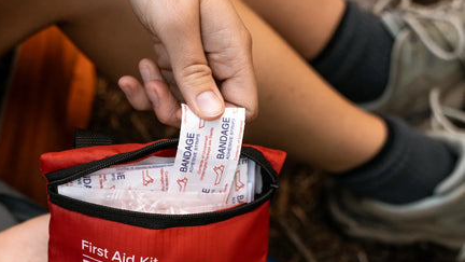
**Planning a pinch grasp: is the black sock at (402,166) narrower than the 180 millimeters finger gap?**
yes

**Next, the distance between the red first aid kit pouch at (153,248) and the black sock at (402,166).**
276 millimeters

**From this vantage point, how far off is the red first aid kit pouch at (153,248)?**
442 millimeters

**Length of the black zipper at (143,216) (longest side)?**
119 millimeters

